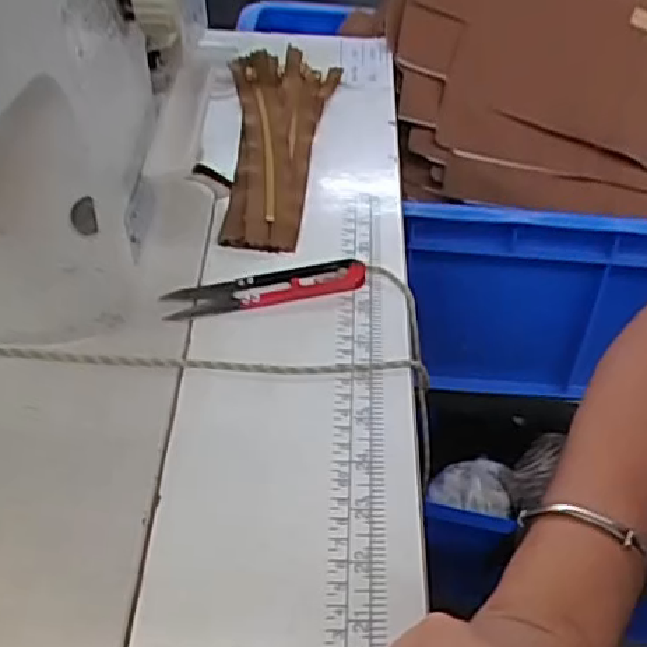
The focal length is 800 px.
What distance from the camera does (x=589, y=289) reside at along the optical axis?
0.632 m

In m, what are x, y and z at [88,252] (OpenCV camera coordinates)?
(-0.105, -0.031, 0.375)

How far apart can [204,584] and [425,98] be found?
1.430 feet

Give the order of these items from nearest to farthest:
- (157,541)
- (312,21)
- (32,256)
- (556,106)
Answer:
1. (157,541)
2. (32,256)
3. (556,106)
4. (312,21)

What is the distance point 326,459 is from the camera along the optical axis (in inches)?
13.86

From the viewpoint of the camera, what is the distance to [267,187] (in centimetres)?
47.9

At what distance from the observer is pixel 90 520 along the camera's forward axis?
1.093 feet

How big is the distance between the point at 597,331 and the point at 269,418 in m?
0.394

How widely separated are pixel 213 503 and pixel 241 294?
12.7cm

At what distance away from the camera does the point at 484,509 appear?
0.860 m

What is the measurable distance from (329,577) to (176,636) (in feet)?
0.200

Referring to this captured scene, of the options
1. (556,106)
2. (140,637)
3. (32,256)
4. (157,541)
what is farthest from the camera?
(556,106)

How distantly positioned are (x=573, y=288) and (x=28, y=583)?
46.9 cm

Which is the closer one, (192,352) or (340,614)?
(340,614)

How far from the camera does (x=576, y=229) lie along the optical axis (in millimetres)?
596

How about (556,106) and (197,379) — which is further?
(556,106)

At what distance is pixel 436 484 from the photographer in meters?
0.887

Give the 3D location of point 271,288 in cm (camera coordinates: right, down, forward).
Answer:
(-2.7, -1.8, 42.6)

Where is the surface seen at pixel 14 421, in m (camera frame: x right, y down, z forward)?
(-0.138, 0.045, 0.369)

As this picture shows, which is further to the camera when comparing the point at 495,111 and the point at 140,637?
the point at 495,111

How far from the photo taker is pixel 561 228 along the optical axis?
596 millimetres

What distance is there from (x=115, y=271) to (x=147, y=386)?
58 mm

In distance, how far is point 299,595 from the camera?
30.6 cm
